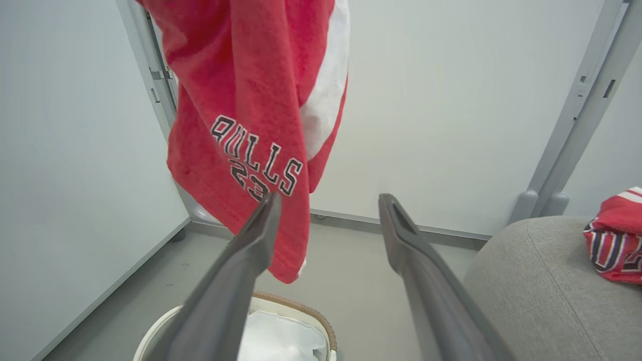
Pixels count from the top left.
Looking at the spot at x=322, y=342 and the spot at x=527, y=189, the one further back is the spot at x=527, y=189.
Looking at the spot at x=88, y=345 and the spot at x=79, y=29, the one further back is the spot at x=88, y=345.
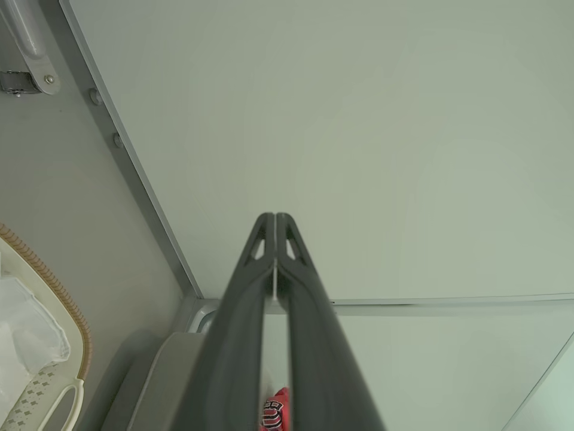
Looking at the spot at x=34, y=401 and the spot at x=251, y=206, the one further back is the spot at x=251, y=206.
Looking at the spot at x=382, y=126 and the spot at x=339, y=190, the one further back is the spot at x=339, y=190.
